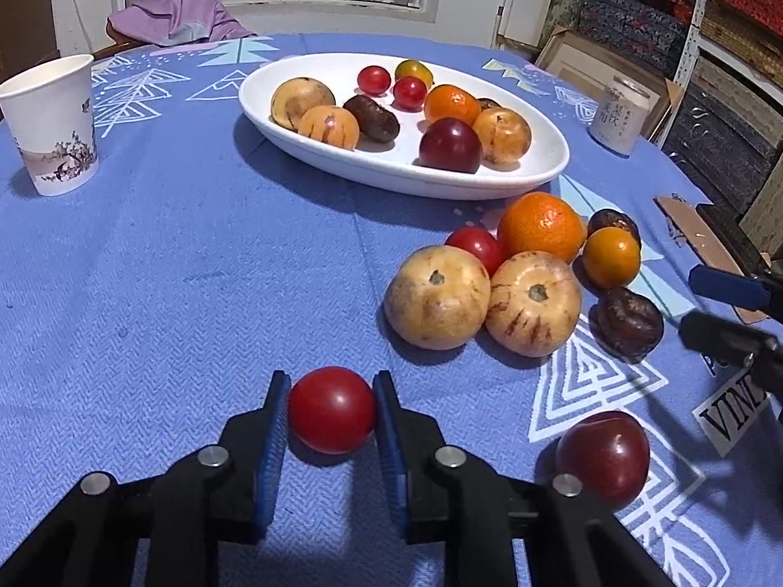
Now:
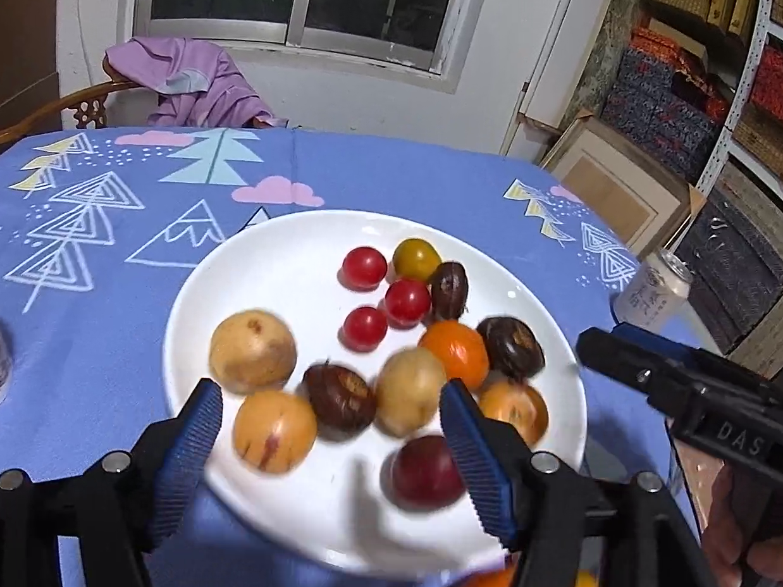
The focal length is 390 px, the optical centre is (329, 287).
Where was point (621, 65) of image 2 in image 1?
out of view
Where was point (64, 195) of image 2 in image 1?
[117, 84]
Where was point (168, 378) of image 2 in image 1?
[246, 106]
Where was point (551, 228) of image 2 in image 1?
[526, 85]
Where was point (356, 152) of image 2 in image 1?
[353, 42]
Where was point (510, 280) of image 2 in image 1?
[488, 85]
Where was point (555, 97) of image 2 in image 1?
[530, 17]
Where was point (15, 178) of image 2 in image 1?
hidden
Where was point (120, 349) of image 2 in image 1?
[193, 134]
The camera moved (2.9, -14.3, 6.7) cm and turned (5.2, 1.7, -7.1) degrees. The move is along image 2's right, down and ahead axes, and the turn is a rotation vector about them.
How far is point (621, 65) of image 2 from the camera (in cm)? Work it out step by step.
Same point in image 1: out of view, so can't triangulate
Depth ≈ 104.5 cm
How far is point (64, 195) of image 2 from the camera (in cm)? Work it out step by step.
Same point in image 1: (117, 84)
Lens distortion: too large to triangulate
Depth ≈ 30.8 cm
